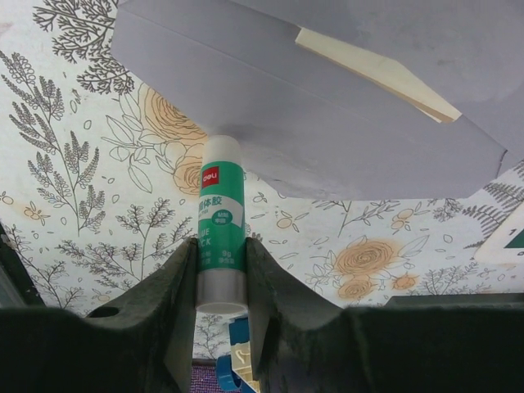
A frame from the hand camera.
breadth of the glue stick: 0.018 m
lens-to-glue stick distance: 0.125 m
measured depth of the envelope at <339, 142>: 0.180 m
